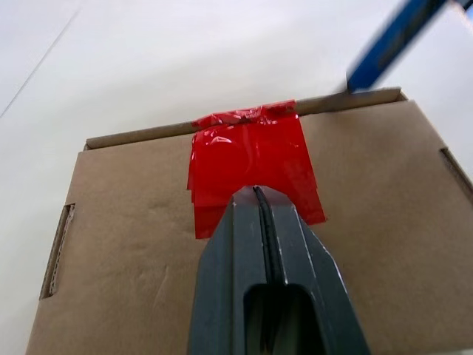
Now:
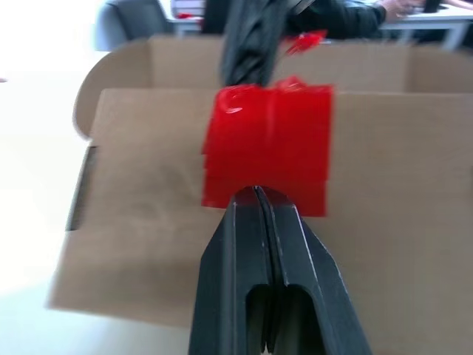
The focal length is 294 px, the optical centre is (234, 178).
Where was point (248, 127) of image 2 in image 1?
moved
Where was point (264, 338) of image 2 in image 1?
on the gripper
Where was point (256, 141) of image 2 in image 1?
moved
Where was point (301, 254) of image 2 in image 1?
on the gripper
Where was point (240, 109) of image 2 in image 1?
moved
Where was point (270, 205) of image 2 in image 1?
on the gripper
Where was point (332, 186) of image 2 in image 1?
moved
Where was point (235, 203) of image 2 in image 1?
on the gripper
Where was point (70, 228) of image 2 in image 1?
on the gripper
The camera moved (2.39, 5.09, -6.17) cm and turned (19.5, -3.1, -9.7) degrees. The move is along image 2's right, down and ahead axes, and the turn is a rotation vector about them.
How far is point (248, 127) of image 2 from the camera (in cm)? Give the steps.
Same point in image 1: it moved, so can't triangulate
Depth ≈ 10.5 cm
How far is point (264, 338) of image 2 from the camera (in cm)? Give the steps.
Same point in image 1: it moves with the camera, so can't triangulate
Depth ≈ 6.2 cm
